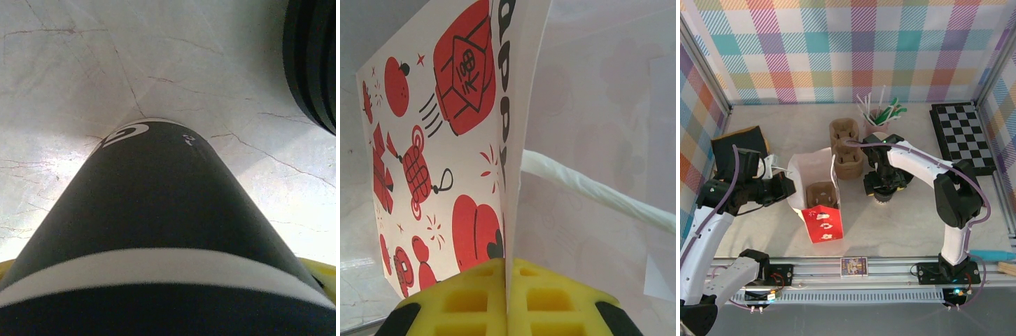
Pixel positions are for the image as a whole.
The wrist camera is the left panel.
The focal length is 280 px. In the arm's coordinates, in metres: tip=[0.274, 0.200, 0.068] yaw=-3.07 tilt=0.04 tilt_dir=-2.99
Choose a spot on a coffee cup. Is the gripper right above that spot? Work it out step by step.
Coffee cup: at (149, 210)
Spot straight below the gripper: (151, 188)
Offset right in the picture ≈ -0.002 m
Offset up in the picture ≈ 0.038 m, ignoring height (the point only appears below the landing spot because of the viewpoint)
Picture right, in the arm's axes = (cos(yaw), sin(yaw)) = (cos(-3.07), sin(-3.07)) = (-0.997, -0.072)
Picture up, in the arm's axes = (-sin(yaw), cos(yaw)) = (0.072, -0.997)
Move = offset right × picture right + offset up × picture up = -0.002 × (-0.997, -0.072) + 0.038 × (0.072, -0.997) = (0.005, -0.038) m
Target = tip + move = (0.274, 0.200) + (0.005, -0.038) = (0.279, 0.162) m
Length of the move = √(0.005² + (-0.038)²) = 0.038 m
Lined up (within 0.02 m)? 0.038 ≥ 0.02, so no
